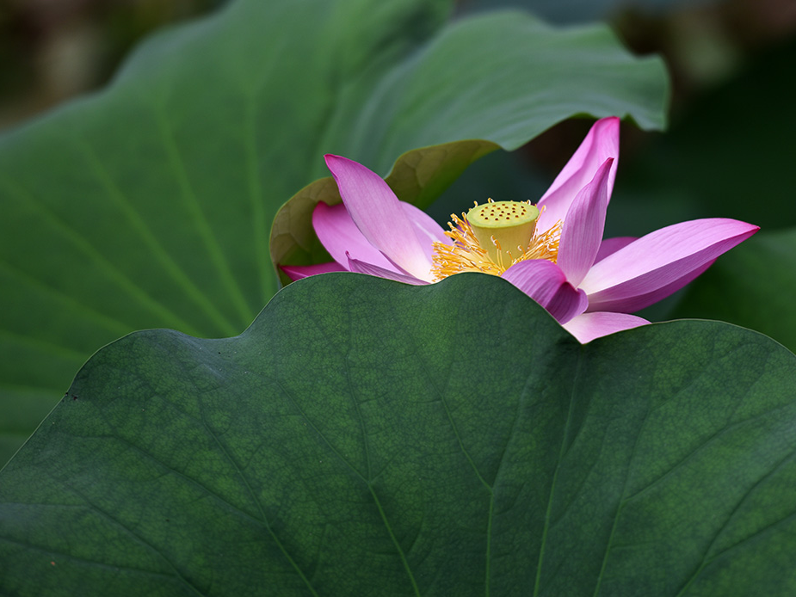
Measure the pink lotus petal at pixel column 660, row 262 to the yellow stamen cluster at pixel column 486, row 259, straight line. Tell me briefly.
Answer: 3.3 in
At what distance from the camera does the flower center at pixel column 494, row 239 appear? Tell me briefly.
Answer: 20.4 in from the camera.
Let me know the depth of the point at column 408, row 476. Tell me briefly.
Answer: It's about 18.2 in away.
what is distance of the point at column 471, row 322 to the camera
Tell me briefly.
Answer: I'd say 18.3 in.
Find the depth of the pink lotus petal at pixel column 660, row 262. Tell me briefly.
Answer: Looks like 19.1 in.
